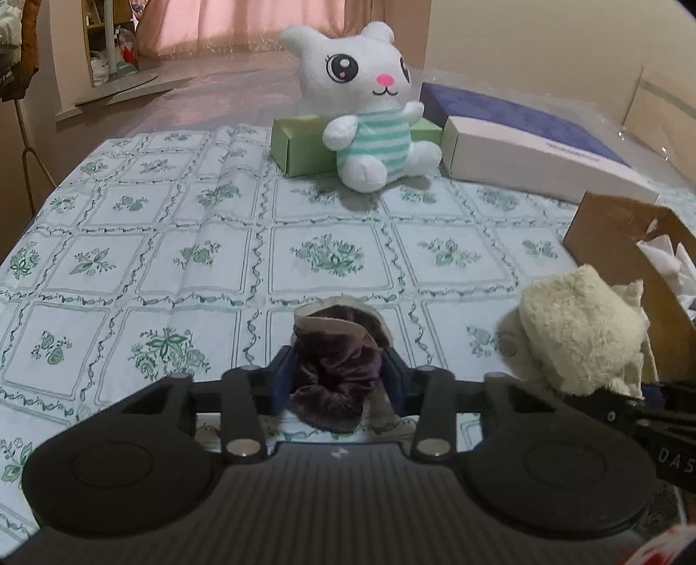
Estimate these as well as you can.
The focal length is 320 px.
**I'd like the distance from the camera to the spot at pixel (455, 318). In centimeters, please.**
20.2 cm

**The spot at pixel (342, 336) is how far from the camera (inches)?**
5.4 in

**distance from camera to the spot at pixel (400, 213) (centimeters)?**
28.6 cm

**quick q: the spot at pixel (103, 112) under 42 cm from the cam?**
No

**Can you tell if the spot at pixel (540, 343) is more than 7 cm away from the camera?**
Yes

